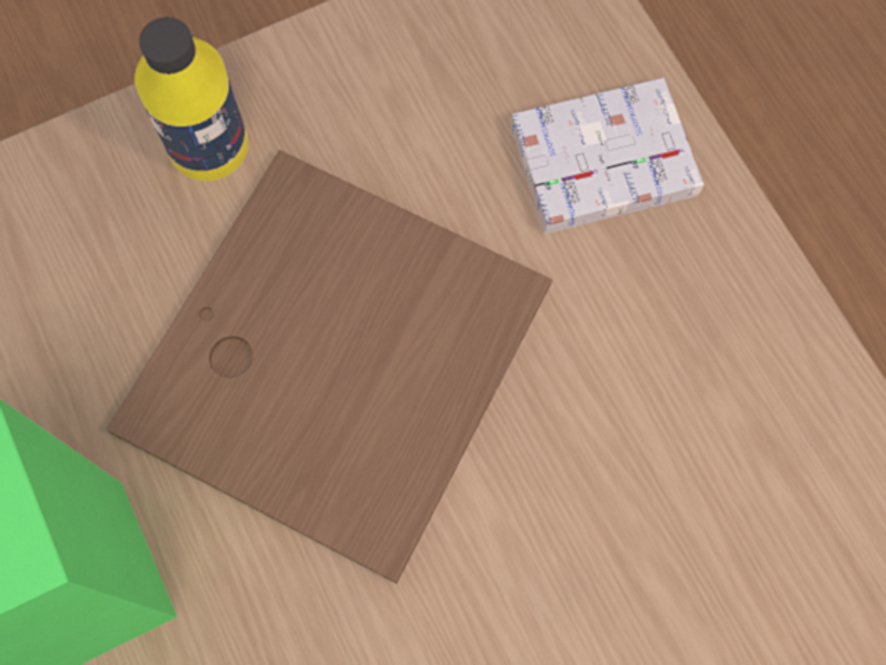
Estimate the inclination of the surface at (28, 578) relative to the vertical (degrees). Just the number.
90
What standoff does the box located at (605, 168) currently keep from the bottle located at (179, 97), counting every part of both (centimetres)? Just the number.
18
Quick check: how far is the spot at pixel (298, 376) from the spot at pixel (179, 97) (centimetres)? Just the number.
18
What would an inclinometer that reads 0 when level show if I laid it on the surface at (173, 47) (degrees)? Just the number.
0
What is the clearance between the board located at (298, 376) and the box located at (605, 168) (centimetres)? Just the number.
3
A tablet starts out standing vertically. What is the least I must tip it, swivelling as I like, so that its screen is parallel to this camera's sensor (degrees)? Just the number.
72
